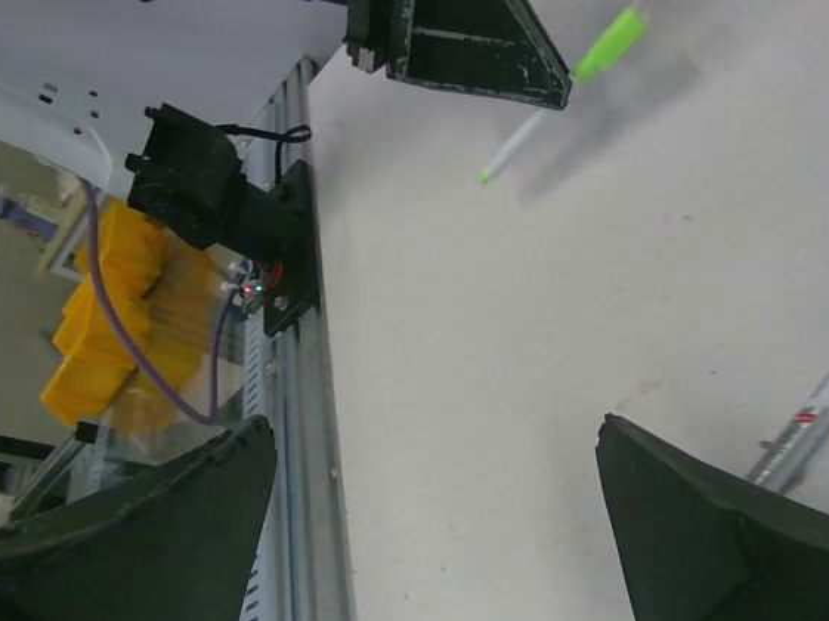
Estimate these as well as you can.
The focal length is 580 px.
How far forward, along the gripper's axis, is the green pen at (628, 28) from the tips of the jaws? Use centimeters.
19.1 cm
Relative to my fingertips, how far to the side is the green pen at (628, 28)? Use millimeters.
right: 83 mm
